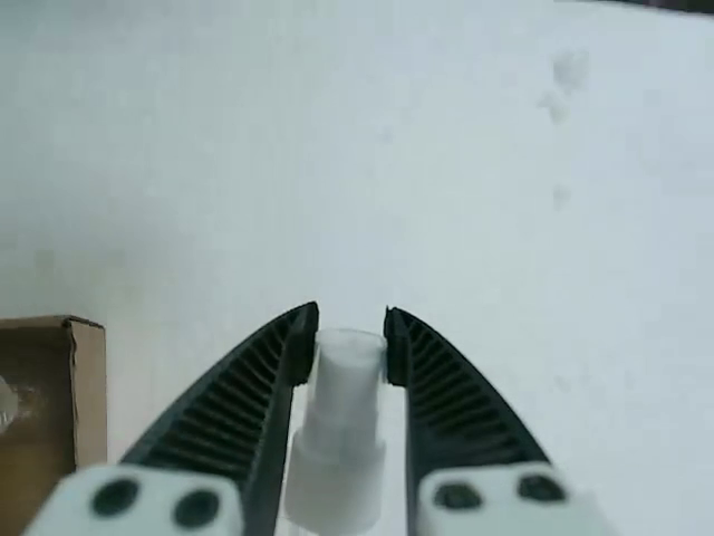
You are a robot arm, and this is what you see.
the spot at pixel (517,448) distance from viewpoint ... 8.9 centimetres
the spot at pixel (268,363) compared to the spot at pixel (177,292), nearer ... The spot at pixel (268,363)
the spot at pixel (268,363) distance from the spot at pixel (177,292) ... 19.2 centimetres
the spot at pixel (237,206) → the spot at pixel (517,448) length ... 24.7 centimetres
